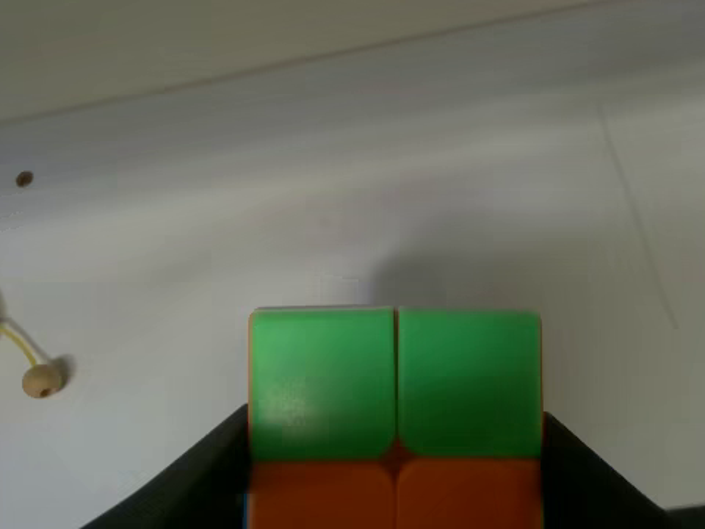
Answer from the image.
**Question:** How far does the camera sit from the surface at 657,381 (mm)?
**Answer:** 161 mm.

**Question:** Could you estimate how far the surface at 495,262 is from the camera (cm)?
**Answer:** 19.1 cm.

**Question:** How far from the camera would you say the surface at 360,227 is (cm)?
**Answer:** 20.7 cm.

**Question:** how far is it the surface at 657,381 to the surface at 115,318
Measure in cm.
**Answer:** 21.5 cm.

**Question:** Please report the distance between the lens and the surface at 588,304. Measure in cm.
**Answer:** 17.6 cm.

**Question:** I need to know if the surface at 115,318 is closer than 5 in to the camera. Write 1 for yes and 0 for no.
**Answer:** 0

